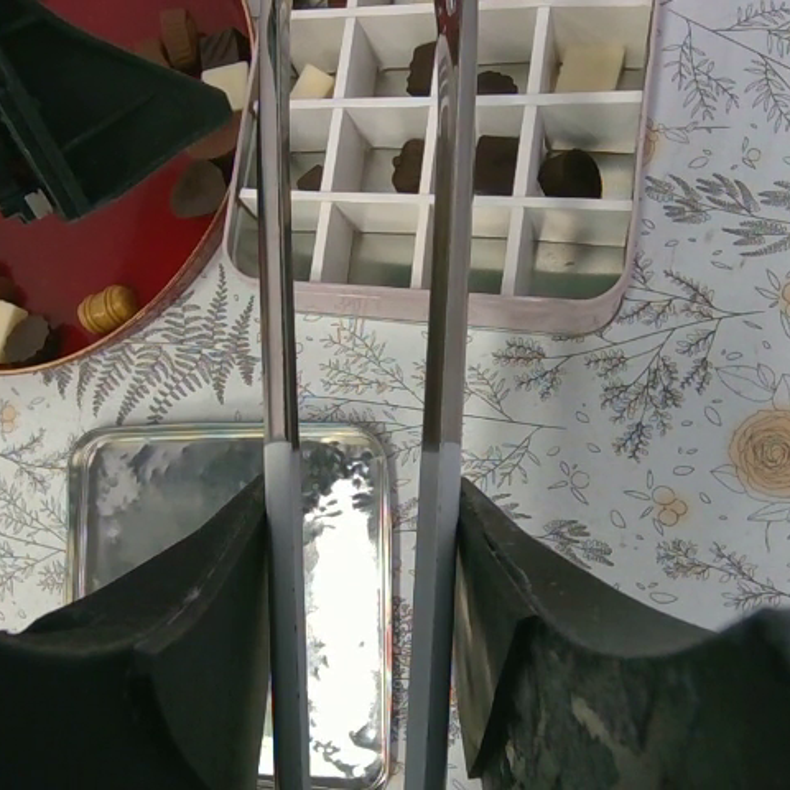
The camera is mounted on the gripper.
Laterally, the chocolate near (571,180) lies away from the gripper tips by 9.3 centimetres right.
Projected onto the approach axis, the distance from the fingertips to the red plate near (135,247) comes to 24.9 centimetres.
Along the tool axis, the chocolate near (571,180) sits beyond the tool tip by 20.2 centimetres.
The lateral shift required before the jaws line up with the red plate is 13.3 centimetres left.
